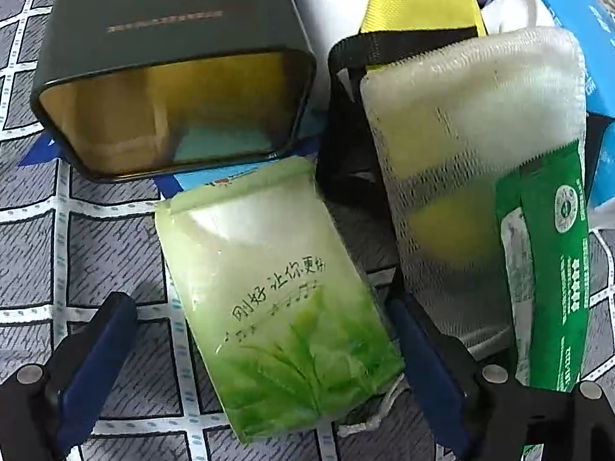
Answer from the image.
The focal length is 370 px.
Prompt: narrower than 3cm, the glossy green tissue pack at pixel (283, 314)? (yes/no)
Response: No

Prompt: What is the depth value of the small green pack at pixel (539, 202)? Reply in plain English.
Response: Roughly 9.4cm.

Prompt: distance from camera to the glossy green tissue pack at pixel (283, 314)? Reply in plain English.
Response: The camera is 9.5cm from the glossy green tissue pack at pixel (283, 314).

